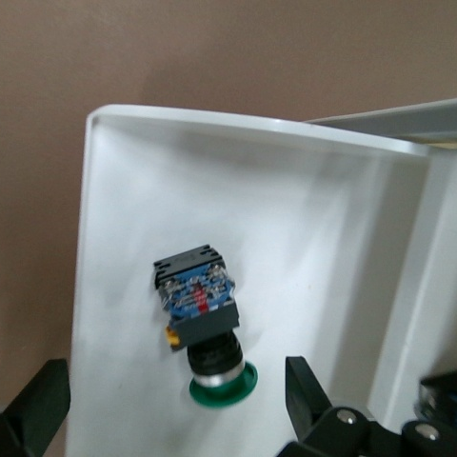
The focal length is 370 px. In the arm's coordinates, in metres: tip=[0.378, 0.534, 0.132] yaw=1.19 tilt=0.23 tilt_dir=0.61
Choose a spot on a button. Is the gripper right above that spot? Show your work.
Button: at (201, 320)
Going straight down, the gripper lands at: (170, 337)
Error right in the image: about 0.016 m
Error up in the image: about 0.009 m
Image right, in the arm's axes = (cos(yaw), sin(yaw)) = (cos(1.19), sin(1.19)) = (0.372, 0.928)
Image up, in the arm's axes = (-sin(yaw), cos(yaw)) = (-0.928, 0.372)
Move = error right * image right + error up * image up = 0.016 * (0.372, 0.928) + 0.009 * (-0.928, 0.372) = (-0.002, 0.018) m
Target = tip + move = (0.378, 0.534) + (-0.002, 0.018) = (0.376, 0.552) m
Distance to move = sqrt((-0.002)^2 + 0.018^2) = 0.018 m
Lined up (within 0.02 m)? 0.018 < 0.02, so yes
